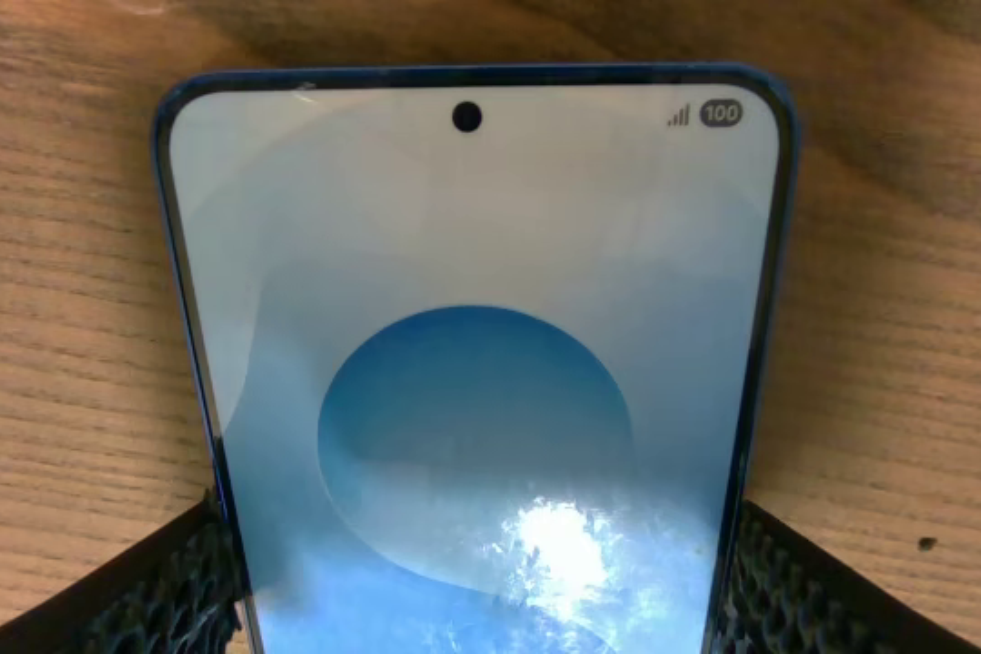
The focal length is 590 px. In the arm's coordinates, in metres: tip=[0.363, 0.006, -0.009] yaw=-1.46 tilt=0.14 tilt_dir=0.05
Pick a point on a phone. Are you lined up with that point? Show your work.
Phone: pixel (475, 238)
Going straight down, the gripper lands at: (476, 536)
Gap right in the image ≈ -0.001 m
Gap up in the image ≈ 0.049 m
Image right, in the arm's axes = (cos(yaw), sin(yaw)) = (cos(-1.46), sin(-1.46)) = (0.111, -0.994)
Image up, in the arm's axes = (-sin(yaw), cos(yaw)) = (0.994, 0.111)
Move = gap right × image right + gap up × image up = -0.001 × (0.111, -0.994) + 0.049 × (0.994, 0.111) = (0.049, 0.006) m
Target = tip + move = (0.363, 0.006) + (0.049, 0.006) = (0.412, 0.012) m
Distance to move = √(0.049² + 0.006²) = 0.049 m
Lined up (within 0.02 m)? 0.049 ≥ 0.02, so no
